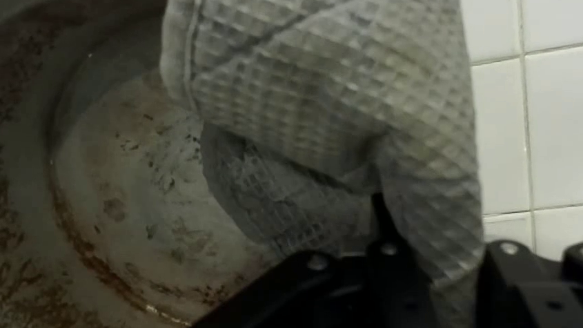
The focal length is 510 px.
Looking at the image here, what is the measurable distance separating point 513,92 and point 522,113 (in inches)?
0.63

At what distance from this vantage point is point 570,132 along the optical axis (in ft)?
1.082

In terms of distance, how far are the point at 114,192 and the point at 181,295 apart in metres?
0.053

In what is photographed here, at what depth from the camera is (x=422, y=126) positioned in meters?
0.107

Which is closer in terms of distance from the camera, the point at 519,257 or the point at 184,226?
the point at 519,257

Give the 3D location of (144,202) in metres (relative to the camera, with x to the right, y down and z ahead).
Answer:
(-0.061, 0.016, 0.215)

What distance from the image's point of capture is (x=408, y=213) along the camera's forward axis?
0.116 metres

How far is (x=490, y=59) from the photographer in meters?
0.326

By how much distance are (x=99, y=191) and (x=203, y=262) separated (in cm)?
5.2

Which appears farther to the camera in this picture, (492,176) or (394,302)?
(492,176)

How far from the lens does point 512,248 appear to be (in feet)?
0.410

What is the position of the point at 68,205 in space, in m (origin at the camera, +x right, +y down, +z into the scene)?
(-0.093, 0.017, 0.218)

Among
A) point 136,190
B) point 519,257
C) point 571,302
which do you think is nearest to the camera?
point 571,302

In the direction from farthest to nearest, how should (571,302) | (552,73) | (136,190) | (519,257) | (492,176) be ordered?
(492,176)
(552,73)
(136,190)
(519,257)
(571,302)

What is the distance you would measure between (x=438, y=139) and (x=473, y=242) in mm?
28

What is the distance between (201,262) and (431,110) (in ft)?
0.462

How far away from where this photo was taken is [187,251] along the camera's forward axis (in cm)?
21.8

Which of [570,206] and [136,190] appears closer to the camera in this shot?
[136,190]

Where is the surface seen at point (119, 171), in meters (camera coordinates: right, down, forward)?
(-0.070, 0.003, 0.212)

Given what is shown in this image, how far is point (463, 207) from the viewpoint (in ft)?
0.371

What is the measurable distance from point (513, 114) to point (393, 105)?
262 millimetres

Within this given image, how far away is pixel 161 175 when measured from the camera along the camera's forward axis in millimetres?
209

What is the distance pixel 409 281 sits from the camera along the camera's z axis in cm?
10.5
